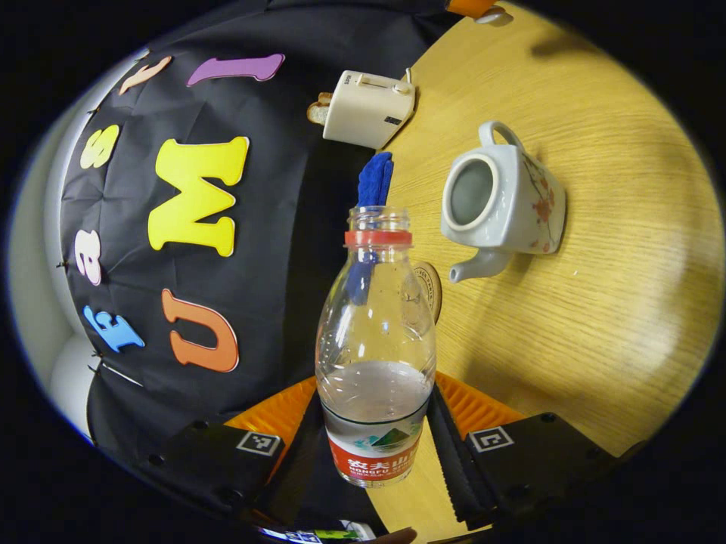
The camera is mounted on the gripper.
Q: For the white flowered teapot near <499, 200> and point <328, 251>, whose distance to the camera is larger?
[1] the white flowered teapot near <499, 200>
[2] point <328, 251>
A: [2]
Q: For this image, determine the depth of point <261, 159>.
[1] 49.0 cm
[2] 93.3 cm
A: [1]
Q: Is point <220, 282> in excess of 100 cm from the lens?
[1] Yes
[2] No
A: [2]
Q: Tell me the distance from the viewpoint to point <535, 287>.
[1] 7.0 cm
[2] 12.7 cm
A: [2]
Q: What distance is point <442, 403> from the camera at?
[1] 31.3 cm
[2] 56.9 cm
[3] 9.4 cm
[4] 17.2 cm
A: [3]
